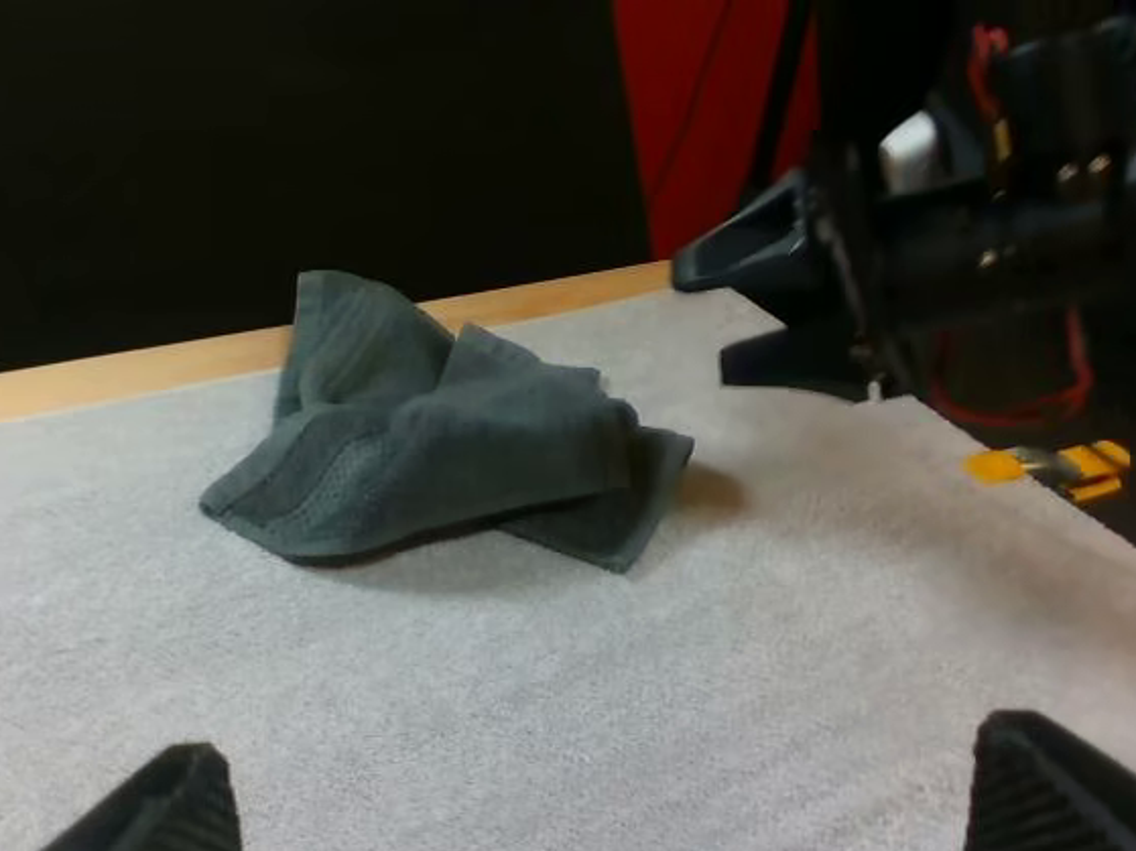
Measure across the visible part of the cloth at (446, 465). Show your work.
Physical span ≈ 24.5 cm
Edge pixels: (277, 398), (645, 545)
Span in the image = √((645 - 277)² + (545 - 398)²) = 396 px
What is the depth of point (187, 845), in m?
0.091
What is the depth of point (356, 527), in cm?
64.4
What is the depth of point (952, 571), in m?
0.712
